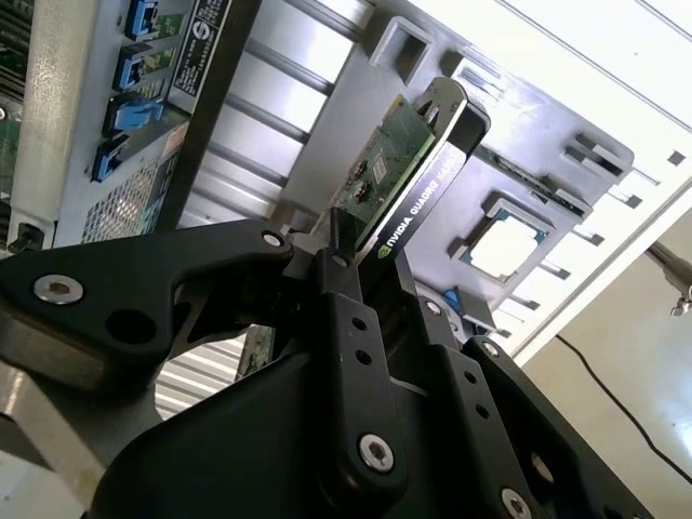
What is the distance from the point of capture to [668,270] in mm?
506

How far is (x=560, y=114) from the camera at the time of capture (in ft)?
0.969

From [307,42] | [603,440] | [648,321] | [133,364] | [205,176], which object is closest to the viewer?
[133,364]

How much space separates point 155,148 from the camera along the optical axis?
0.245m

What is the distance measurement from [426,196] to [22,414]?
105 mm

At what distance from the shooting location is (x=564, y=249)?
0.358m

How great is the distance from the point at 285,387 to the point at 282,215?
278mm

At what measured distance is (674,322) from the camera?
1.501 meters

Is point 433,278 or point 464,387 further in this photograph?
point 433,278

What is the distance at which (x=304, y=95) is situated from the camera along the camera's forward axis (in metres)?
0.300

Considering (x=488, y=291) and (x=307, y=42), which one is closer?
(x=307, y=42)

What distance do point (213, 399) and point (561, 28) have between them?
1.028 ft

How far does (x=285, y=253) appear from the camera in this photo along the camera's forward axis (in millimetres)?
107

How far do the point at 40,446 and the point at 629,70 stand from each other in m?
0.361

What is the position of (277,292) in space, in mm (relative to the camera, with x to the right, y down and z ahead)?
(-17, 9, 108)

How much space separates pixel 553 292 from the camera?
15.05 inches

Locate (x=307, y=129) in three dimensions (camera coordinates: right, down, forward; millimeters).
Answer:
(-27, -95, 312)

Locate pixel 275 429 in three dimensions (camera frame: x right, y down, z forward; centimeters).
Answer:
(-1.1, 2.7, 6.6)

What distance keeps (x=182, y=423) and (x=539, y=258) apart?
0.349 metres

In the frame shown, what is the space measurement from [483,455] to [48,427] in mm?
67

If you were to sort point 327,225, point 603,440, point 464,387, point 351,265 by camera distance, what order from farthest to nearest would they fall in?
point 603,440 → point 327,225 → point 351,265 → point 464,387

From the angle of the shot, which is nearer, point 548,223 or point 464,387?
point 464,387

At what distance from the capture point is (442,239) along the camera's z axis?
1.145 ft
